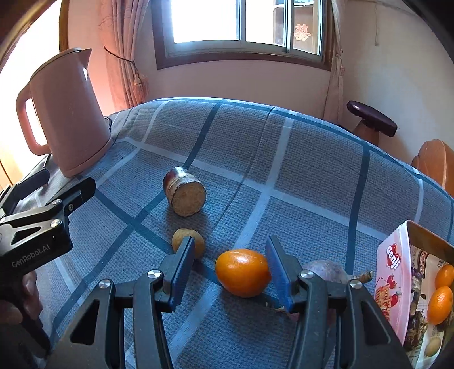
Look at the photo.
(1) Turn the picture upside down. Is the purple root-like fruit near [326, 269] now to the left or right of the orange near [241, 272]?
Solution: Left.
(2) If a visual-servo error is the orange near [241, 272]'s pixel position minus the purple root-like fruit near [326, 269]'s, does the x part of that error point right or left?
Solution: Left.
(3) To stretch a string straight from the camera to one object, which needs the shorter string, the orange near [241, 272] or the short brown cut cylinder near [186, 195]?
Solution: The orange.
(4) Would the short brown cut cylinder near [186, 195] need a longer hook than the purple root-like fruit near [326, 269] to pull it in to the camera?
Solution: Yes.
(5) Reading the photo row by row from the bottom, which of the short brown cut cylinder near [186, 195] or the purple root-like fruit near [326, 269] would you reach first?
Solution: The purple root-like fruit.
